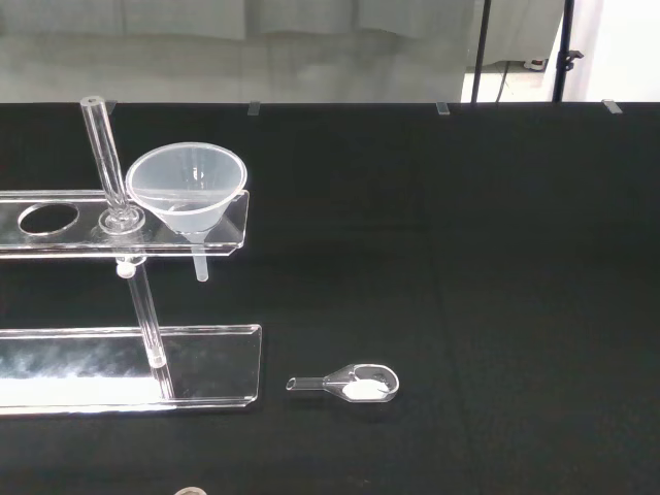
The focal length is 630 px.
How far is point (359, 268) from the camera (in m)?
0.738
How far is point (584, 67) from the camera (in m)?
1.371
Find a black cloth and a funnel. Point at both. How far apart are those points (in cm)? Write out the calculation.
Black cloth: at (470, 250), depth ≈ 76.9 cm
Funnel: at (187, 183), depth ≈ 52.0 cm
Offset across the image ≈ 29.3 cm
Depth offset = 76.9 - 52.0 = 24.9 cm
Distance = √(offset across the image² + depth offset²) = √(29.3² + 24.9²) = 38.5 cm
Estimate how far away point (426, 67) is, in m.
1.438
